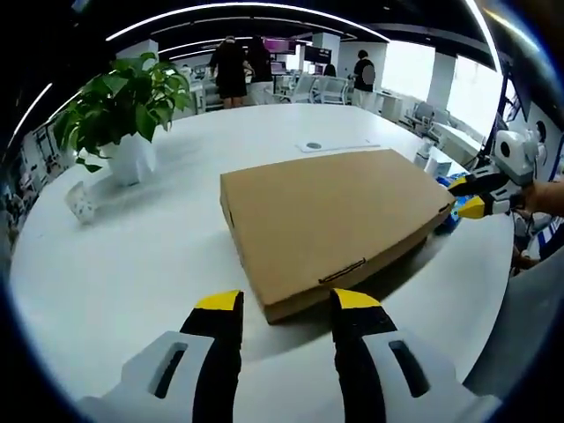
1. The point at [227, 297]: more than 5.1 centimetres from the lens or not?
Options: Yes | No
Yes
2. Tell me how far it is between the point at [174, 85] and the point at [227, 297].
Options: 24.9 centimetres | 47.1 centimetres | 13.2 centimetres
47.1 centimetres
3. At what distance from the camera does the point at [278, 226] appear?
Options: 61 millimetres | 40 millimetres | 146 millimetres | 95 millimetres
146 millimetres
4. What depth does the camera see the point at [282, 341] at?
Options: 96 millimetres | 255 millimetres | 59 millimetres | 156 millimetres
156 millimetres
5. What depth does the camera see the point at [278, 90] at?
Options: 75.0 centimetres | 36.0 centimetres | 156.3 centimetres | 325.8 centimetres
325.8 centimetres
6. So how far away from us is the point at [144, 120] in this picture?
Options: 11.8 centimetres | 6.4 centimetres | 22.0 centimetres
22.0 centimetres
